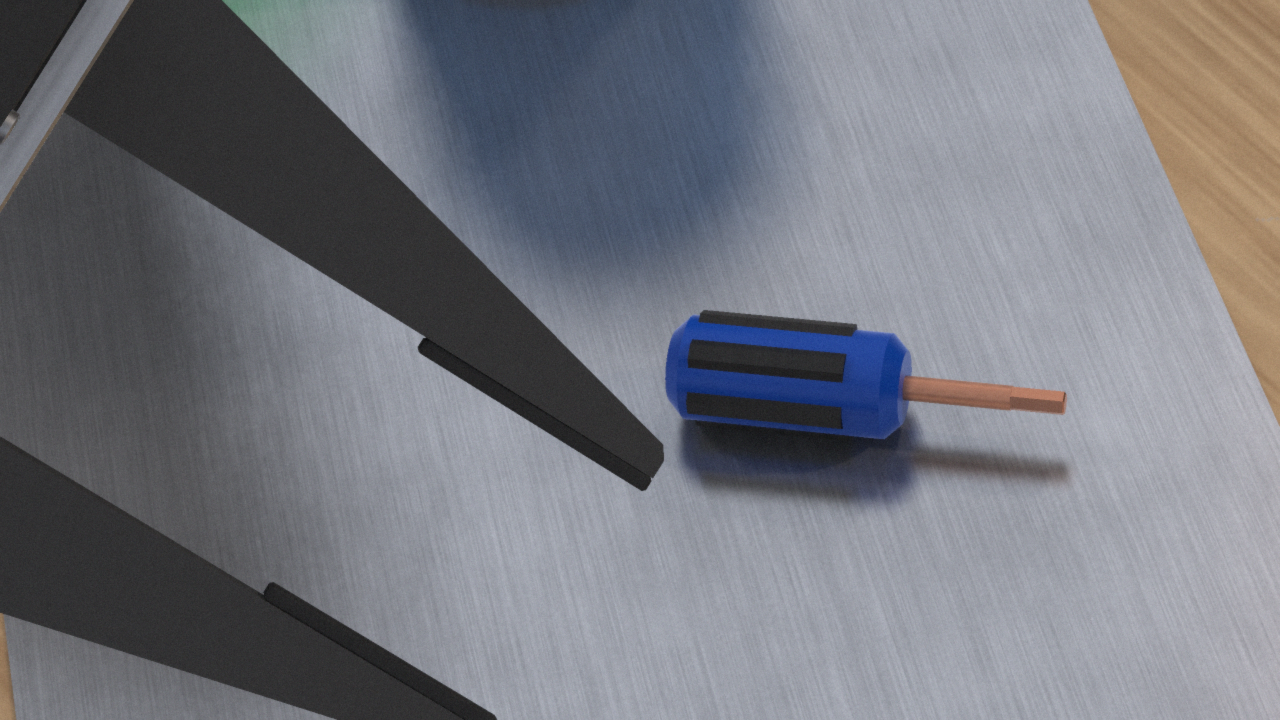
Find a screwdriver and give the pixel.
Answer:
[813,378]

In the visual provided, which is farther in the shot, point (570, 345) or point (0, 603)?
point (570, 345)

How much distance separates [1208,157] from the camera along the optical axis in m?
0.670

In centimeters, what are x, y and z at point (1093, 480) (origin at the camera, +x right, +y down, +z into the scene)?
(8.4, 2.2, 62.4)

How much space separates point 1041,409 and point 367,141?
16.4cm

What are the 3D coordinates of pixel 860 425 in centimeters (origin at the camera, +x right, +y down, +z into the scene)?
(4.1, 1.2, 62.5)

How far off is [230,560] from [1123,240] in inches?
7.26

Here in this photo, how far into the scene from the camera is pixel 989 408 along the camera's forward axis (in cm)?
62.5

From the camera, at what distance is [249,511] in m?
0.645

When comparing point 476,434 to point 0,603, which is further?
point 476,434

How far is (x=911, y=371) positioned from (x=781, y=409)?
2.7 cm

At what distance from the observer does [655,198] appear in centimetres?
68.2

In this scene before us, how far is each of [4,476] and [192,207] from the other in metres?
0.223

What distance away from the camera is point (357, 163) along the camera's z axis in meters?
0.484

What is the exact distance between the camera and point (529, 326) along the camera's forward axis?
0.490 meters

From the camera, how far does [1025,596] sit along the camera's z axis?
1.999 ft

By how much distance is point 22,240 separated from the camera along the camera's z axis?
698mm

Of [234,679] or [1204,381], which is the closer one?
[234,679]
